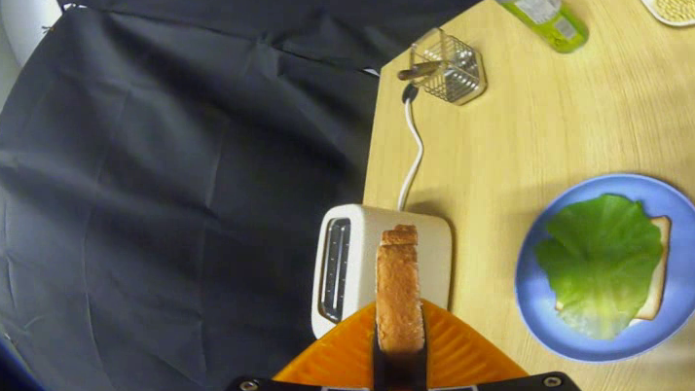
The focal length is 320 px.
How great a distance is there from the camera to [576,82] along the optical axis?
28.7 centimetres

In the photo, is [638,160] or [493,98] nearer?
[638,160]

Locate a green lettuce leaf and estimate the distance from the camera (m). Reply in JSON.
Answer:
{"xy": [599, 263], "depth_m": 0.214}

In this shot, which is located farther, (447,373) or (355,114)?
(355,114)

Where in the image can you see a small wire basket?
(452, 67)

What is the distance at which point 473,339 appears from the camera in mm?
100

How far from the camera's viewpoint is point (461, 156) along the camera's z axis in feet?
1.497

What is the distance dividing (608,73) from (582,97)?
0.050 m

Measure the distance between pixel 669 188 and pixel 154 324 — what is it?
112.6 cm

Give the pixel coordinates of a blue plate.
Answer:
(690, 263)

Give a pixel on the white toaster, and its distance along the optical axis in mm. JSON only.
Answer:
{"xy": [366, 267], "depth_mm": 347}

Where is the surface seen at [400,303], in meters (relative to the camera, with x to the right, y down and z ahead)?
(0.018, 0.045, 0.108)

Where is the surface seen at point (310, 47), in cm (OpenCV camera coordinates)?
(-13.1, -52.2, 89.3)

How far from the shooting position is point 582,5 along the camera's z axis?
26.5 centimetres

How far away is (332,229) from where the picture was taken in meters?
0.430

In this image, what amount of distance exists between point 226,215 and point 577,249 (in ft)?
2.775

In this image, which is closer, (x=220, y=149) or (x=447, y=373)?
(x=447, y=373)

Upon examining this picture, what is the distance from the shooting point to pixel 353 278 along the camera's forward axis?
1.135 ft

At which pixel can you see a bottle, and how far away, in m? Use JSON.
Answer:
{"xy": [530, 0], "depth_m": 0.224}

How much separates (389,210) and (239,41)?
847 millimetres

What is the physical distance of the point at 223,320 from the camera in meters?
0.828

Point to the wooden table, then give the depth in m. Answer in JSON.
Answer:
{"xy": [605, 101], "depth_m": 0.250}

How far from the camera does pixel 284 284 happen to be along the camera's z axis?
2.973 ft
